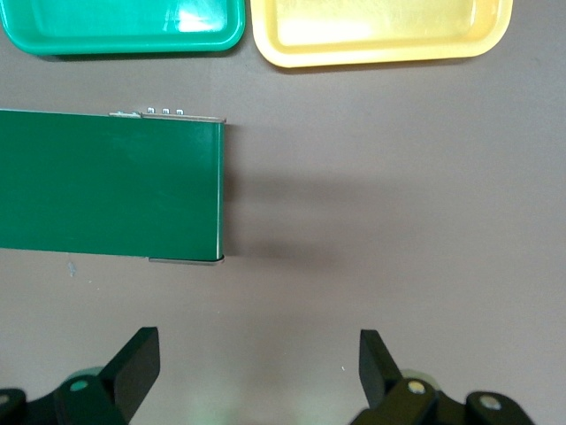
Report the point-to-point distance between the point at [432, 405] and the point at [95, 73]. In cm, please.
Around 44.9 cm, point to point.
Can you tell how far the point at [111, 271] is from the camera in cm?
46.3 cm from the camera.
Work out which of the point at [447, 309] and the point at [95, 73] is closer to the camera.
It looks like the point at [95, 73] is nearer.
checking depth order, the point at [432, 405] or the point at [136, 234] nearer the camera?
Going with the point at [432, 405].
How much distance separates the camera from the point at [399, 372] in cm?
Approximately 11.7 cm.
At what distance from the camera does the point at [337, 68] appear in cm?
Its depth is about 38.8 cm.
